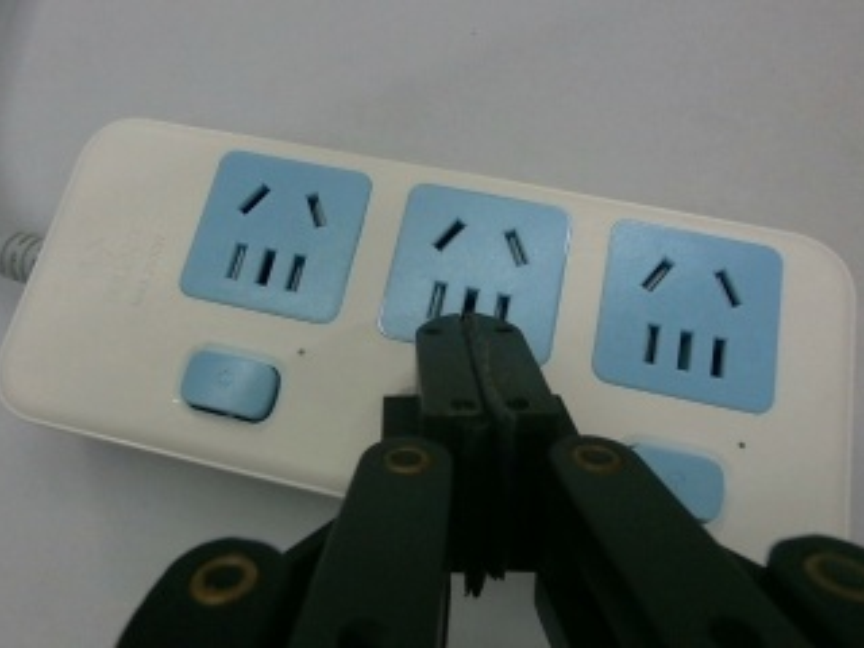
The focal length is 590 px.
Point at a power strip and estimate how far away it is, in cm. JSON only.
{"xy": [255, 260], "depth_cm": 12.1}
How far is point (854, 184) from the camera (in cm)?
15.3
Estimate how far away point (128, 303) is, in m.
0.120
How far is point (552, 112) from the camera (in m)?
0.163
